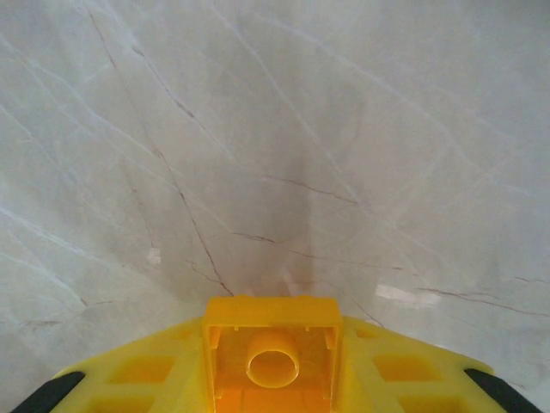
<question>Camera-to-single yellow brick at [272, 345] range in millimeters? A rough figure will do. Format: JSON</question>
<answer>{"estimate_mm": 75}</answer>
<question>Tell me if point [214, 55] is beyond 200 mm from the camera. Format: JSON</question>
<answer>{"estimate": false}</answer>
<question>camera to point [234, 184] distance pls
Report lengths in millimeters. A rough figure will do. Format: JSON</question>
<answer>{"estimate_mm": 84}</answer>
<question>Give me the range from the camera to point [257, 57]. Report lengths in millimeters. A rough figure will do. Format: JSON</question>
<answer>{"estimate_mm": 74}</answer>
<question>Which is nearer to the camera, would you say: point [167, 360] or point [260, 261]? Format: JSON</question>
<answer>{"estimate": "point [167, 360]"}</answer>
